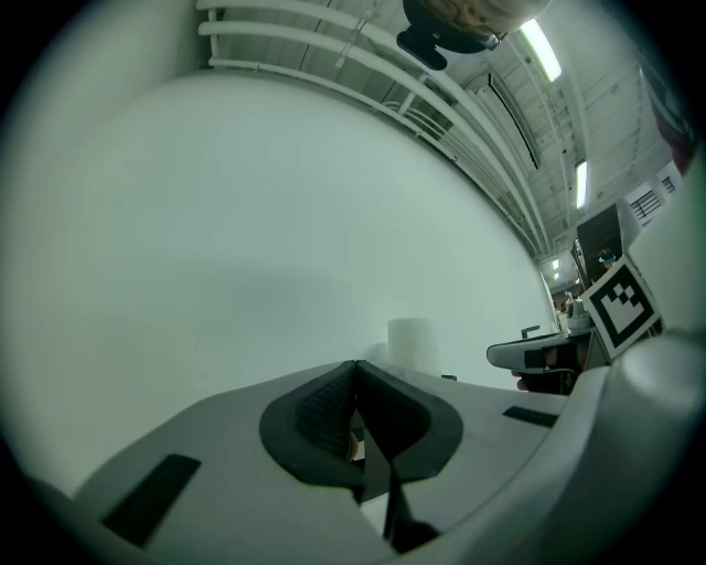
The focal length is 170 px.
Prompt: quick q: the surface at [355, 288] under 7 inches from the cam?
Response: no

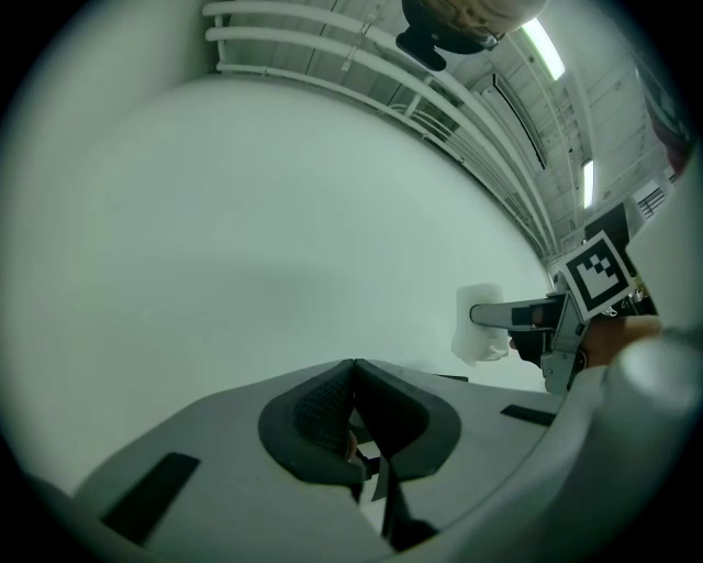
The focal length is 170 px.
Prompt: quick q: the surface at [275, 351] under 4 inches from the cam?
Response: no

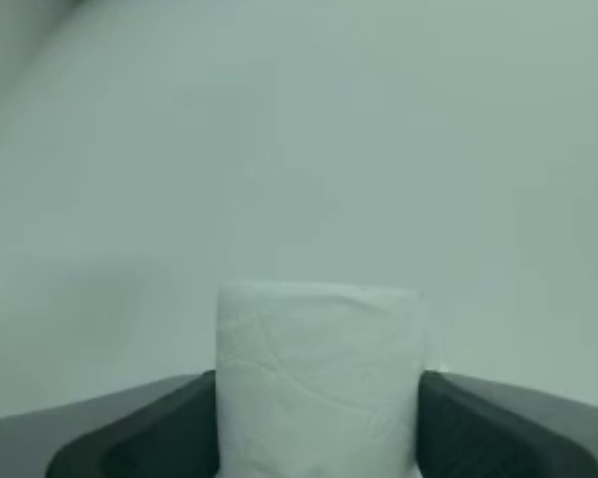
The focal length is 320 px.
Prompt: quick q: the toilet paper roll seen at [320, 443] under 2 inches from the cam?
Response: no

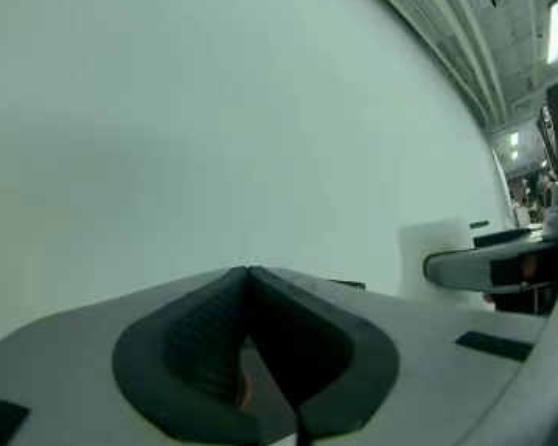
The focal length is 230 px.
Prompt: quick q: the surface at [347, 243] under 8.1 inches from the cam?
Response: no

